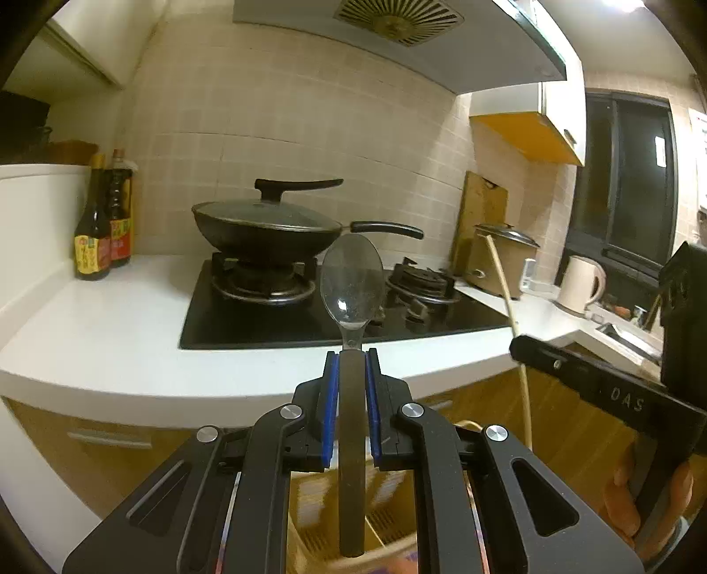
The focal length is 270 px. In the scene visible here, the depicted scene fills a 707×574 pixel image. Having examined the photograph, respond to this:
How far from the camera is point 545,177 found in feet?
3.500

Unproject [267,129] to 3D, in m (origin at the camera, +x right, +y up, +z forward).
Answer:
(-0.249, 0.473, 0.654)

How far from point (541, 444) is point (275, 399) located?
1115 millimetres

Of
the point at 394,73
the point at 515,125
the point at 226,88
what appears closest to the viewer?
the point at 226,88

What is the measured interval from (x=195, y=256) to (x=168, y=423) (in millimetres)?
579

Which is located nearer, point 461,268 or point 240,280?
point 240,280

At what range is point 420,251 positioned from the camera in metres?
1.039

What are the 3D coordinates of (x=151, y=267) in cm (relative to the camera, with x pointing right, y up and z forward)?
(-49.7, 6.2, 53.1)

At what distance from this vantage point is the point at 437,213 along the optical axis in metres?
1.004

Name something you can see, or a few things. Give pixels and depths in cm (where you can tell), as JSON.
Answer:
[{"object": "rice cooker", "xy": [504, 255], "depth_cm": 82.5}, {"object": "metal spoon", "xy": [351, 282]}, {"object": "lidded wok", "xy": [265, 229], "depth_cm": 39.2}, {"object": "tan slotted utensil basket", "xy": [389, 530]}, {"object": "white counter", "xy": [111, 336]}, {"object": "kettle", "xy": [579, 286], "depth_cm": 83.8}]

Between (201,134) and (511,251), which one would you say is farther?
(511,251)

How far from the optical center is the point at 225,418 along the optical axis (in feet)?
0.832

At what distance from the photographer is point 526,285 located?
0.853 m

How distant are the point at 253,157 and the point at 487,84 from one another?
853 millimetres

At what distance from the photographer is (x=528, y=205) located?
1.183m

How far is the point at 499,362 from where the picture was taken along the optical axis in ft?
1.498

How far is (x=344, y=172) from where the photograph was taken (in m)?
0.801

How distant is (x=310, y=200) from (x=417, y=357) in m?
0.599
